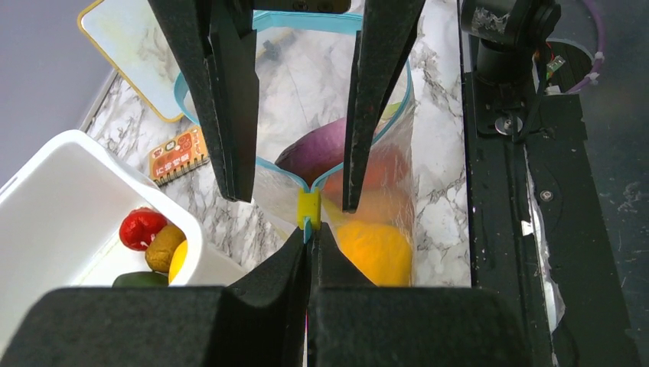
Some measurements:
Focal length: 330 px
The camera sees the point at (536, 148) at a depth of 38.0 cm.
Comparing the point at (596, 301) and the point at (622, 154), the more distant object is the point at (622, 154).
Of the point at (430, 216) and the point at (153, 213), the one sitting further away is the point at (153, 213).
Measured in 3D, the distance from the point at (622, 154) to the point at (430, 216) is 21.1 cm.
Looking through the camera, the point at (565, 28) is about 44.6 cm away.
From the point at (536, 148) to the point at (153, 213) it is 49.1 cm.
